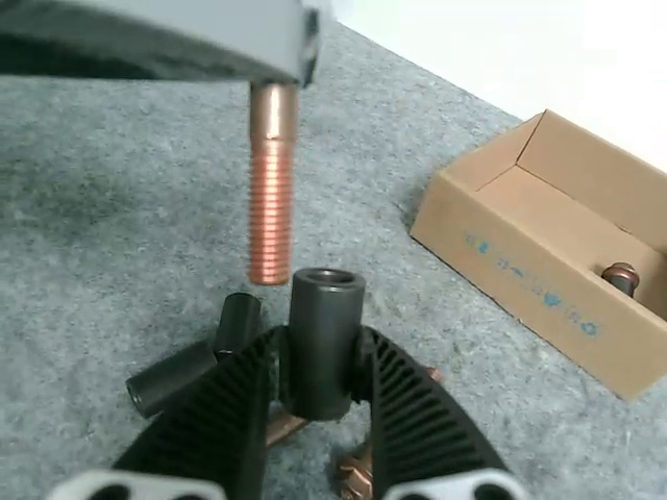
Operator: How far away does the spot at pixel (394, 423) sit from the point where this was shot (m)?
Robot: 0.091 meters
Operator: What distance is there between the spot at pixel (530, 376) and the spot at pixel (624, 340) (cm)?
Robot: 4.7 centimeters
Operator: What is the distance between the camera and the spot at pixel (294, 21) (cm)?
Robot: 8.2 centimeters
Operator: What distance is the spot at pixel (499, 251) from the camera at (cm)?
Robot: 25.4 centimeters
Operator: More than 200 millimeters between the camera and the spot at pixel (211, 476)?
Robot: no
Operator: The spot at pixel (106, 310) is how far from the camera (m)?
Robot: 0.221 meters
